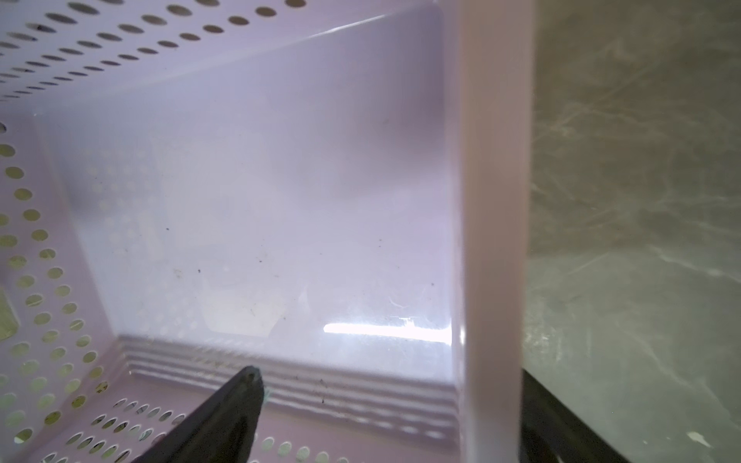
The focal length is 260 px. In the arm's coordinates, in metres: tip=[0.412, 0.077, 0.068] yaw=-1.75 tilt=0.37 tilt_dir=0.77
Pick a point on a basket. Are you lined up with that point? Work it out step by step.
Basket: pixel (237, 163)
Spot straight below the gripper: (411, 300)
Error right in the picture ≈ -0.113 m
Error up in the picture ≈ 0.071 m
Picture right, in the arm's axes = (cos(yaw), sin(yaw)) = (cos(-1.75), sin(-1.75)) = (-0.178, -0.984)
Picture up, in the arm's axes = (-sin(yaw), cos(yaw)) = (0.984, -0.178)
Move = error right × picture right + error up × picture up = -0.113 × (-0.178, -0.984) + 0.071 × (0.984, -0.178) = (0.090, 0.099) m
Target = tip + move = (0.412, 0.077) + (0.090, 0.099) = (0.502, 0.176) m
Distance to move = √(0.090² + 0.099²) = 0.134 m
Lined up (within 0.02 m)? 0.134 ≥ 0.02, so no
